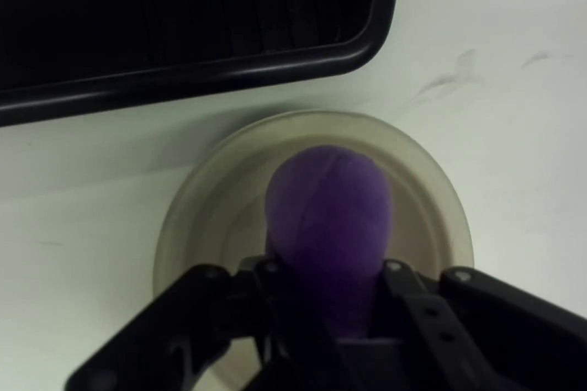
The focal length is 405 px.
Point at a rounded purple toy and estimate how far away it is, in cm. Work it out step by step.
Pixel: (329, 204)
Edges: (266, 221), (384, 252)
Apparent span = sqrt((384 - 266)^2 + (252 - 221)^2) = 122 px
Real span: about 4.0 cm
Distance from the camera = focal length * real span / apparent span = 405 * 4.0 / 122 = 13.3 cm
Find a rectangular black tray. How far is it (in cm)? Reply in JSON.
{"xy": [156, 86], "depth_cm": 18.1}
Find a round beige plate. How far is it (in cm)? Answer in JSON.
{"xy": [220, 221], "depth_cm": 20.0}
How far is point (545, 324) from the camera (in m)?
0.099
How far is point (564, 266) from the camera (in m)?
0.257
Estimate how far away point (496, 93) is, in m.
0.246
